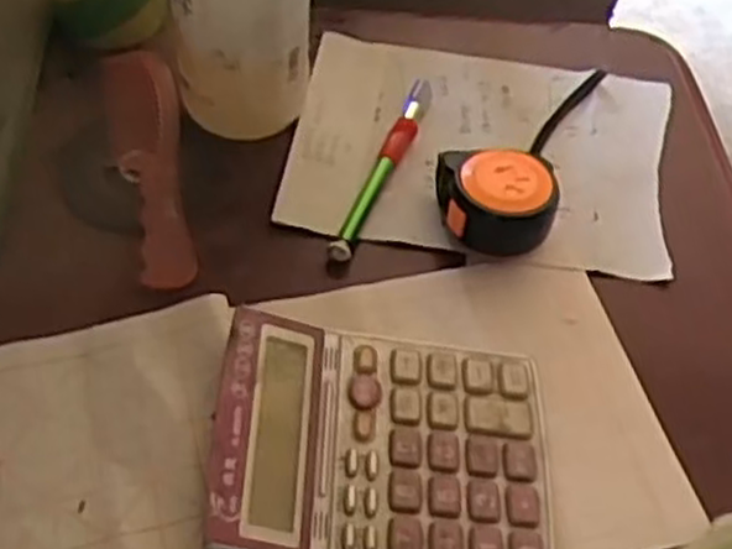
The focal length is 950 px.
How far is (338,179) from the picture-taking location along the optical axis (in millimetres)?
617

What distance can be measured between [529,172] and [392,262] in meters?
0.099

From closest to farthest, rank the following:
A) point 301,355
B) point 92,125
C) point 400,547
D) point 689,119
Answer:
1. point 400,547
2. point 301,355
3. point 92,125
4. point 689,119

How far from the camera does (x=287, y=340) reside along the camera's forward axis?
0.506 meters

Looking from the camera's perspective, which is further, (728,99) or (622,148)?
(728,99)

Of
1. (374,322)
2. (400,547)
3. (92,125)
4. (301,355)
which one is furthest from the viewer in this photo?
(92,125)

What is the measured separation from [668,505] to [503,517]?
9.5 cm

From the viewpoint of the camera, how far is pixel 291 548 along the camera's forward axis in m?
0.445

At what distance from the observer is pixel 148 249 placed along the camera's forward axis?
575 millimetres

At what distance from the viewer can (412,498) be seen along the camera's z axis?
1.545ft

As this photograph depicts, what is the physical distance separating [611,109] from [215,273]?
312 mm

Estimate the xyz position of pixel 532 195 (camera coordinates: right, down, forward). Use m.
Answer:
(0.099, -0.047, 0.570)

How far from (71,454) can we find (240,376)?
0.323 feet

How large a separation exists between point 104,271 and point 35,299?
4.4 centimetres

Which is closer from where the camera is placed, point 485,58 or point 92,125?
point 92,125

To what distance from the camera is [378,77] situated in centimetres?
68.0

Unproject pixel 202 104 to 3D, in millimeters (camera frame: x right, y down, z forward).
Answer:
(-107, -111, 616)

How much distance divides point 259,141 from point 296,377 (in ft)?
0.662

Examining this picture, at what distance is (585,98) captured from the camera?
68.4 centimetres

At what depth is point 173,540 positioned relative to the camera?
0.465 meters

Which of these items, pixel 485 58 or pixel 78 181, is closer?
pixel 78 181

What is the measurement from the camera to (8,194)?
57.7 centimetres

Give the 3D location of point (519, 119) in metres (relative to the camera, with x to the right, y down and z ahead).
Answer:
(0.108, -0.109, 0.670)
